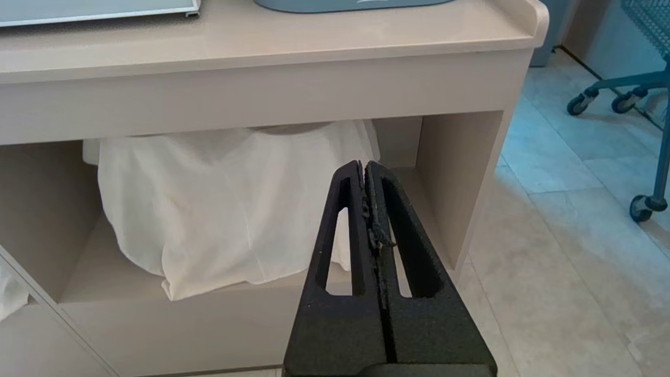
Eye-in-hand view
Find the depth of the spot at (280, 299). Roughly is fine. ~0.8 metres.
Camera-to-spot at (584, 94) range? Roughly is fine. ~1.8 metres.
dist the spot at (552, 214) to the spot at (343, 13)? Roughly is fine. ~1.2 metres.
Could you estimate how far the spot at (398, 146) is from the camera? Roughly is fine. ~1.0 metres.
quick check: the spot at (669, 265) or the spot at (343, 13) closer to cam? The spot at (343, 13).
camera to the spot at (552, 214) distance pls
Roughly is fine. ~1.4 metres.
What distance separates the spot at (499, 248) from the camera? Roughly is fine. ~1.3 metres.
